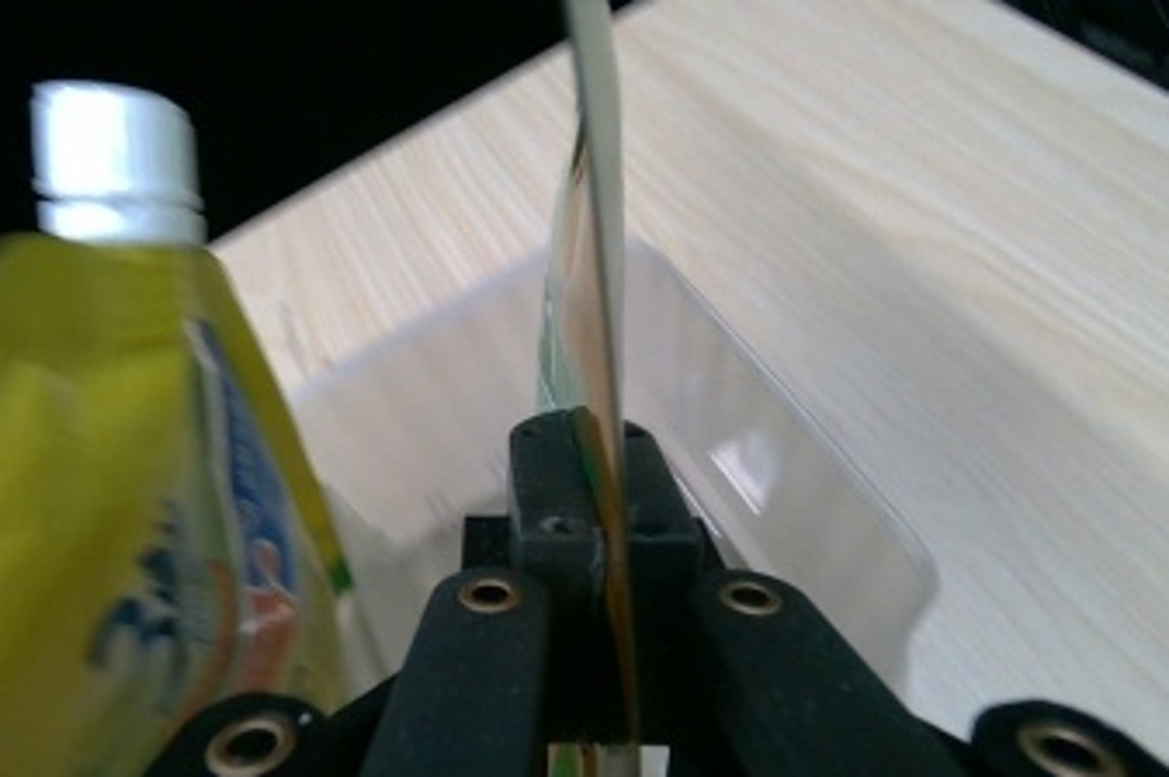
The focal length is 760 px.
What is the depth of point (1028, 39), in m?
0.32
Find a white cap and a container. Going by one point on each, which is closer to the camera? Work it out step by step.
White cap: pixel (116, 164), depth ~ 10.5 cm
Container: pixel (761, 470), depth ~ 20.4 cm
Comparison: 10.5 < 20.4
Closer to the camera: white cap
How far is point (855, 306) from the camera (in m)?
0.28
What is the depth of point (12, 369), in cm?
8.6
